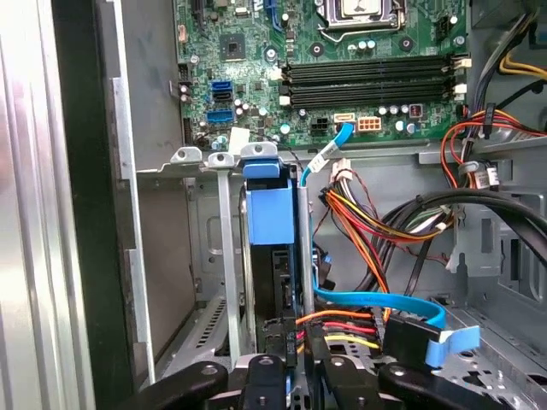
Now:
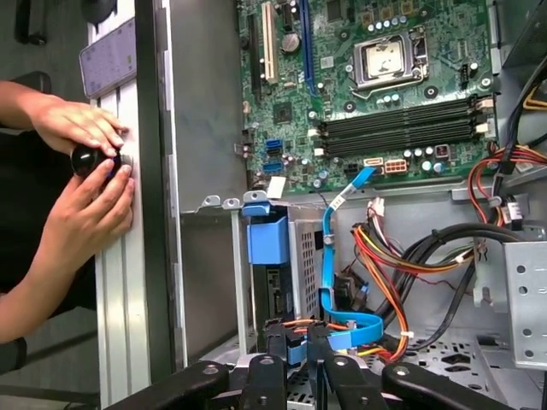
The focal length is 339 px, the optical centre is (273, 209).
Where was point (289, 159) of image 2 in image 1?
[244, 107]
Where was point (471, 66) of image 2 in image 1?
[451, 19]
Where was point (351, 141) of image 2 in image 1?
[320, 91]
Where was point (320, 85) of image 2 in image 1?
[285, 17]
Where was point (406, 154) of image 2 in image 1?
[381, 111]
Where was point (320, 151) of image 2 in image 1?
[287, 100]
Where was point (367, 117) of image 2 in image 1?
[338, 64]
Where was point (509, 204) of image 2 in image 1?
[489, 169]
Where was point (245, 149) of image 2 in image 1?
[183, 89]
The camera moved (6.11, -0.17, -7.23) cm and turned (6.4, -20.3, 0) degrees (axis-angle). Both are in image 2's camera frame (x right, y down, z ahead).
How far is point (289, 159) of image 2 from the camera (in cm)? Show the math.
In image 1: (244, 107)
Lens distortion: small
Corrected for the turn = (244, 107) rotated by (-6.4, 20.3, 0) degrees = (366, 145)
Shift in x = 366 − 289 = 77 px
Pixels from centre = 366 − 273 = 93 px
Depth = (focal length × move right − pixels from centre × move ahead) / shift = (339 × 6.11 − 93 × (-7.23)) / 77 = (2071.29 − (-672.39)) / 77 = 2743.68 / 77 = 35.6 cm
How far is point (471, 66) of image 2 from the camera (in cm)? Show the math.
In image 1: (451, 19)
Lens distortion: small
Corrected for the turn = (451, 19) rotated by (-6.4, 20.3, 0) degrees = (628, 18)
Shift in x = 628 − 471 = 157 px
Pixels from centre = 628 − 273 = 355 px
Depth = (focal length × move right − pixels from centre × move ahead) / shift = (339 × 6.11 − 355 × (-7.23)) / 157 = (2071.29 − (-2566.65)) / 157 = 4637.94 / 157 = 29.5 cm
